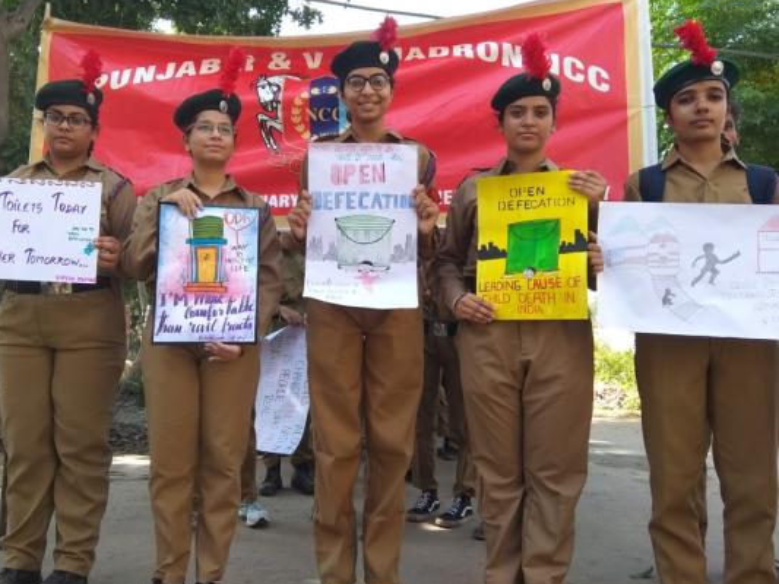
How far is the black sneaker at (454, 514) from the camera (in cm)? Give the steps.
Edges: (471, 497), (442, 528)
Actual size across the view ≈ 23.0 cm
Size in the image = √((471 - 442)² + (528 - 497)²) = 42 px
Focal length ≈ 800 px
Depth = focal length × actual size / size in the image = 800 × 23.0 / 42 = 438.1 cm
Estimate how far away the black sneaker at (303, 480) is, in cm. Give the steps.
Edges: (304, 464), (304, 495)
Actual size across the view ≈ 19.5 cm
Size in the image = 495 - 464 = 31 px
Depth = focal length × actual size / size in the image = 800 × 19.5 / 31 = 503.2 cm
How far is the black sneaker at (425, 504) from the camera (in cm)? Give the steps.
Edges: (408, 509), (439, 509)
Actual size across the view ≈ 17.6 cm
Size in the image = 439 - 408 = 31 px
Depth = focal length × actual size / size in the image = 800 × 17.6 / 31 = 454.2 cm
